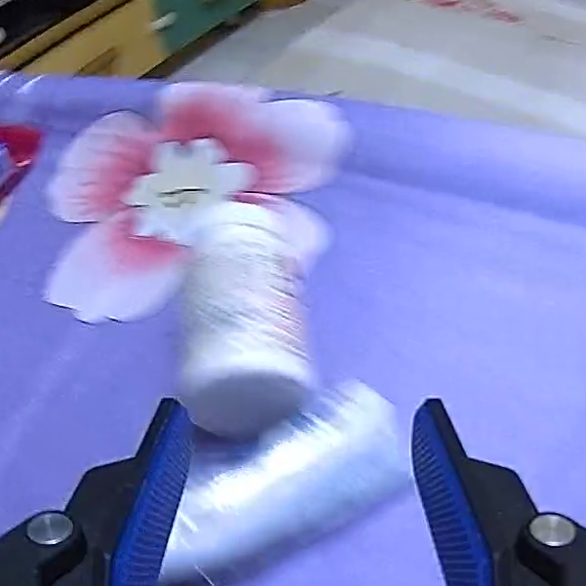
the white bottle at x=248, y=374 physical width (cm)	4
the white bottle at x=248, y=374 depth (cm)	19
